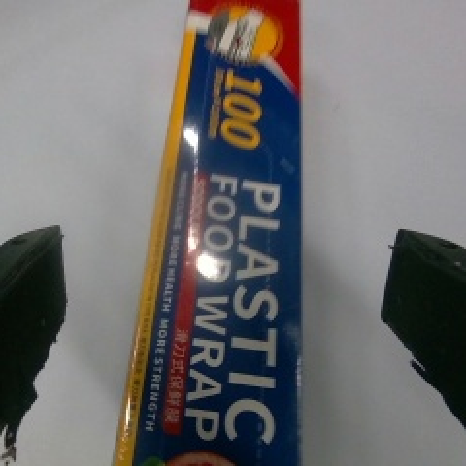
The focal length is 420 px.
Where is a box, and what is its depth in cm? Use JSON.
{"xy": [228, 253], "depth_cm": 14.2}
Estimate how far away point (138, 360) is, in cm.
12.7
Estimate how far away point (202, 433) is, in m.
0.118
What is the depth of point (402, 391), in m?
0.180
